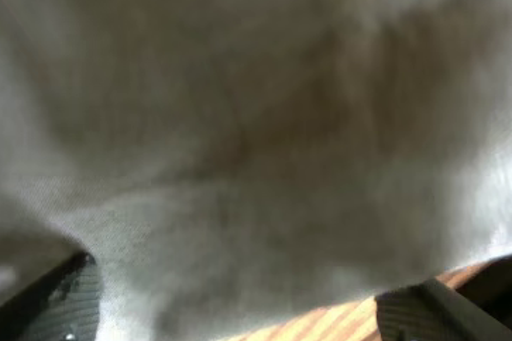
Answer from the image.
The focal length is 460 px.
- the grey cloth at [256, 73] observed depth: 0.081 metres
- Fingers up or down in cam image for the grey cloth at [256, 73]: up
- the grey cloth at [256, 73] lateral offset: 0.003 metres to the right
